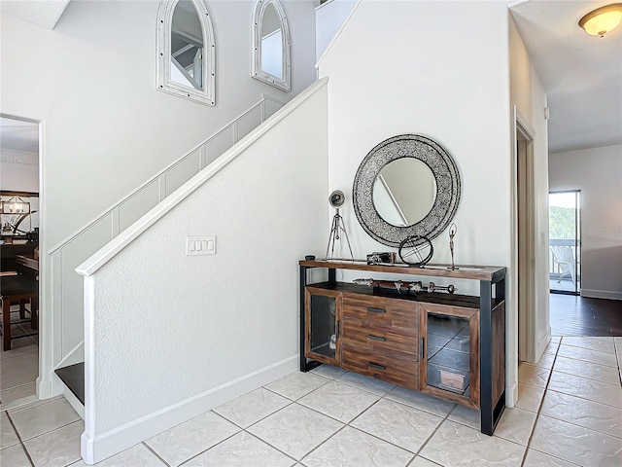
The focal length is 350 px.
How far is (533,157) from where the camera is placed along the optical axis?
125 inches

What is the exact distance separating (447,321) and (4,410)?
3.00 meters

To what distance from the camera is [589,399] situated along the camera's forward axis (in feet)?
7.93

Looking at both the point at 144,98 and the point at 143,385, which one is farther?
the point at 144,98

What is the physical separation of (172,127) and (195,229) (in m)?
1.73

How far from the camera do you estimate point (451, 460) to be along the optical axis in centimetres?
178

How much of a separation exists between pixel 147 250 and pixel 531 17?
117 inches

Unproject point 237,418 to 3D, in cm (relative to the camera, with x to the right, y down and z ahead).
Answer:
(-47, 117, 220)

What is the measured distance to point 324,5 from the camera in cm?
513

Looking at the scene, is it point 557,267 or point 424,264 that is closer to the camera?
point 424,264

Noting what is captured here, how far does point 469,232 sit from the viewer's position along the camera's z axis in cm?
252

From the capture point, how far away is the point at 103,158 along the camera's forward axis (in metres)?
2.99

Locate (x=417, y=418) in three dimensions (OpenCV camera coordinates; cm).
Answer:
(67, 117, 219)

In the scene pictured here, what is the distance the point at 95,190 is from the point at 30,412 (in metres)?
1.68

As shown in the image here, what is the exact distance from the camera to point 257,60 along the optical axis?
430cm

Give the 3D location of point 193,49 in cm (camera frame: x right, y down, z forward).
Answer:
(-125, -197, 371)

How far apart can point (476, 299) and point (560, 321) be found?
3239 millimetres

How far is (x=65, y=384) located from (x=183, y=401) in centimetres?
101

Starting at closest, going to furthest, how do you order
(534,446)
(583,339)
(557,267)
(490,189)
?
1. (534,446)
2. (490,189)
3. (583,339)
4. (557,267)

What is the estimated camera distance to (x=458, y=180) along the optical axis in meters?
2.54

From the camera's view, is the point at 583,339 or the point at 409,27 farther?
the point at 583,339

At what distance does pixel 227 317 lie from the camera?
246 cm

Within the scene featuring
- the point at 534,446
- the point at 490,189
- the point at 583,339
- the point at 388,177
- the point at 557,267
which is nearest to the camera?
the point at 534,446
